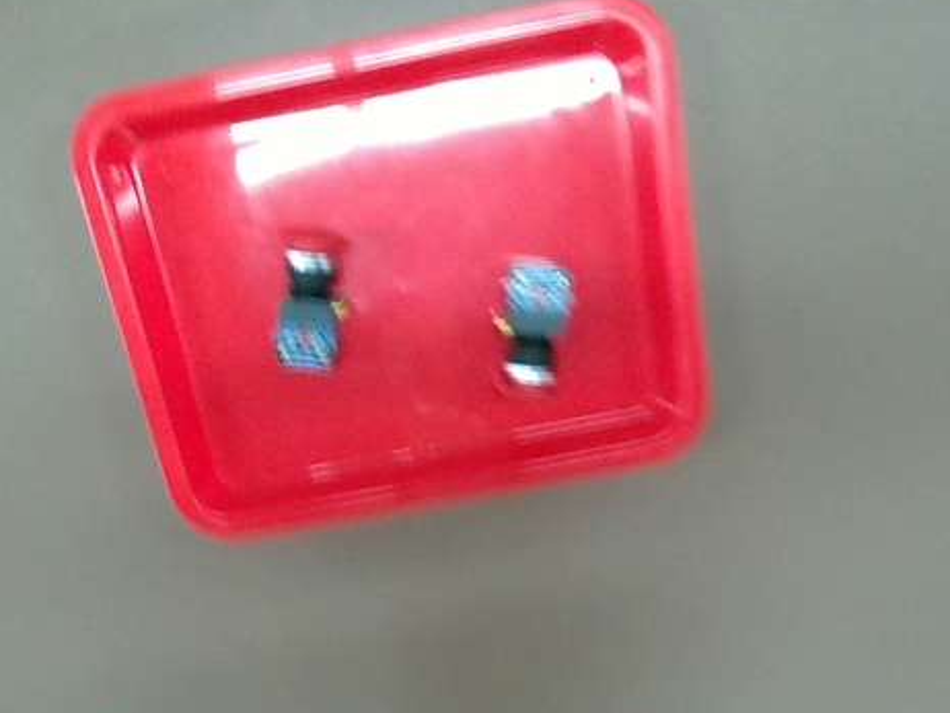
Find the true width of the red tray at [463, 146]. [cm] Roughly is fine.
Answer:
33
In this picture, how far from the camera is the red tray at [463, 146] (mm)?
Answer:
459
